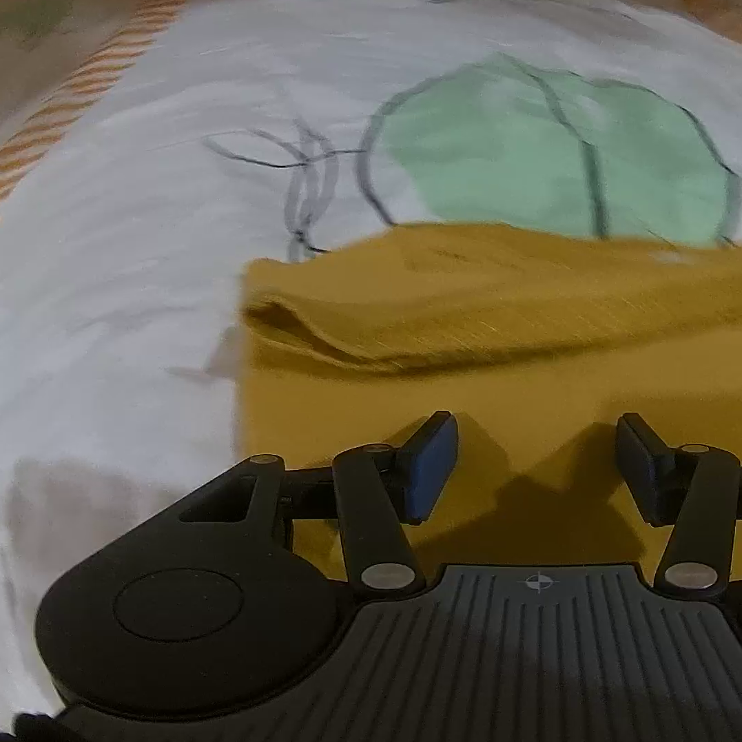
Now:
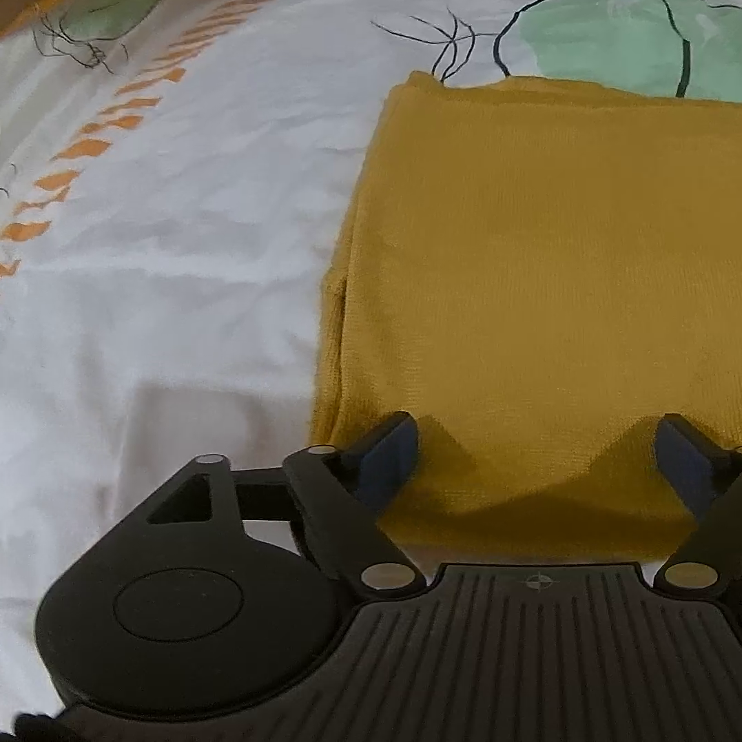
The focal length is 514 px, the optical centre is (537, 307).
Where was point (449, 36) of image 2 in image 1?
[301, 155]
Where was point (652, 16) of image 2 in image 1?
[537, 110]
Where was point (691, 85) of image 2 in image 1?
[610, 208]
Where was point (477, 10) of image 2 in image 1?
[327, 116]
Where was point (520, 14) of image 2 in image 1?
[382, 119]
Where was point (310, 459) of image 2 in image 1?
on the gripper
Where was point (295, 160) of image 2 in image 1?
[147, 392]
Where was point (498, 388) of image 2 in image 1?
hidden
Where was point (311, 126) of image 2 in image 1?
[155, 326]
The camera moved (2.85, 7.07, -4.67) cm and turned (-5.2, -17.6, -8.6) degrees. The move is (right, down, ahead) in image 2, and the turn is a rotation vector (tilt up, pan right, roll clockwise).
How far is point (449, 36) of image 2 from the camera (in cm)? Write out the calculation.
In image 1: (301, 155)
Lens distortion: too large to triangulate
Depth ~ 33.2 cm
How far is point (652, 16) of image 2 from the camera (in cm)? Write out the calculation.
In image 1: (537, 110)
Lens distortion: too large to triangulate
Depth ~ 33.7 cm
